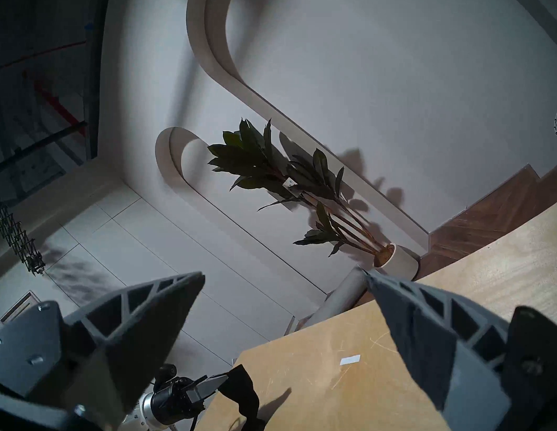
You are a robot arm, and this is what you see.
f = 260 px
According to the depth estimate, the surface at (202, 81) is 165 centimeters from the camera.
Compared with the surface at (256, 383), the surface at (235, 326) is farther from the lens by 189 centimeters.
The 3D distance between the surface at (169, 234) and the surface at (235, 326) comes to 117 centimeters.
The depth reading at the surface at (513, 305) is 19 centimeters.
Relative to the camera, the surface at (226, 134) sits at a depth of 142 centimeters.
